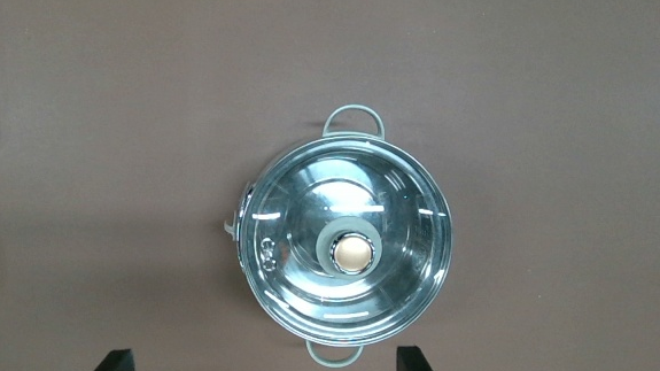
From this photo, how wide is the steel pot at pixel column 340, row 231?
[a] 51.9 cm
[b] 23.8 cm
b
